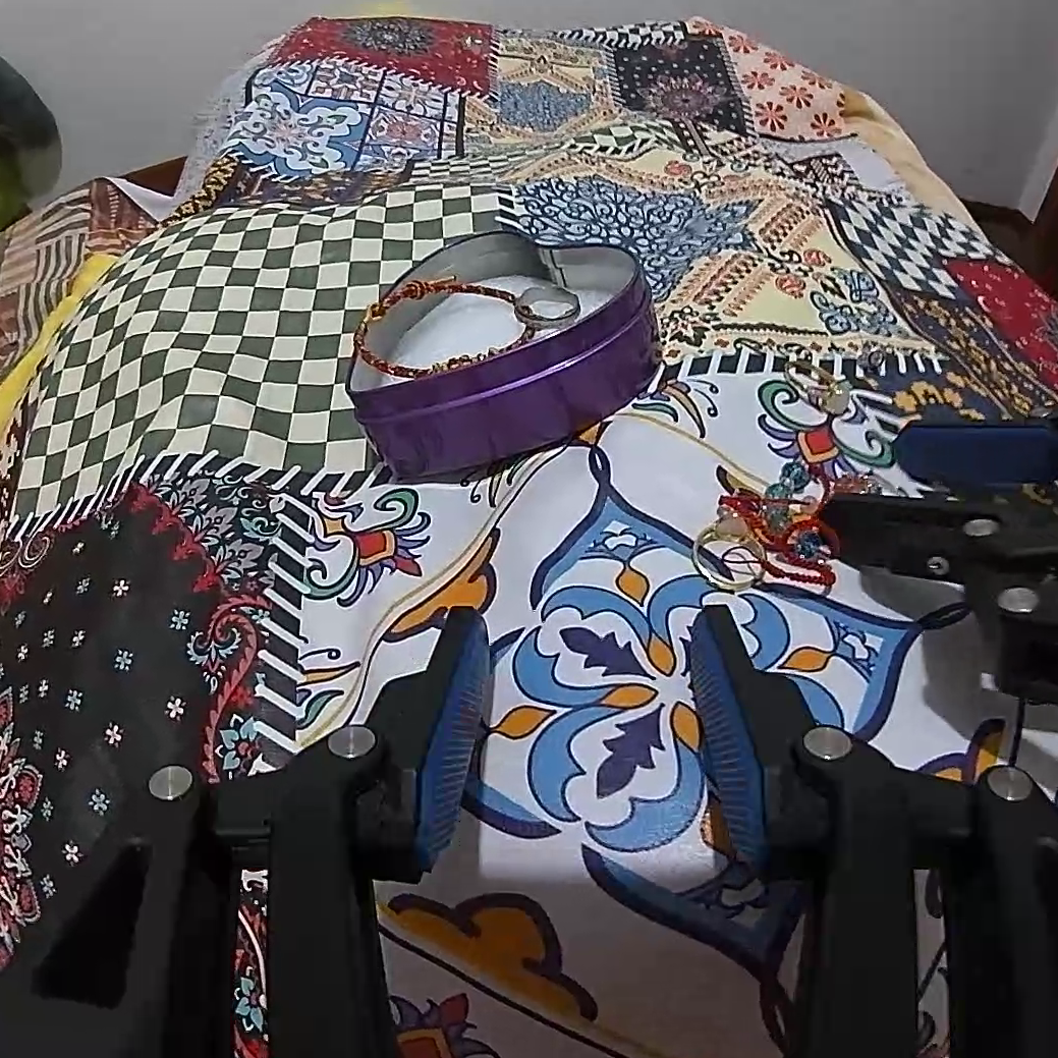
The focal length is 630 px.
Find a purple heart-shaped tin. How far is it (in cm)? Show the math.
Location: (505, 401)
Endpoints: (352, 402), (648, 286)
Apparent size = sqrt((648 - 352)^2 + (402 - 286)^2) = 318 px
Actual size ≈ 9.5 cm
Distance from the camera = focal length * actual size / apparent size = 630 * 9.5 / 318 = 18.8 cm
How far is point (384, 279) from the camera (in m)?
0.266
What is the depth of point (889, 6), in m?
1.189
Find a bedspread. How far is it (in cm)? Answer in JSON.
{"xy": [204, 341], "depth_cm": 22.2}
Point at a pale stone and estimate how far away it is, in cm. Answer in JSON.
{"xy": [819, 391], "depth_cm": 20.1}
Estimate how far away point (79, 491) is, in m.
0.184
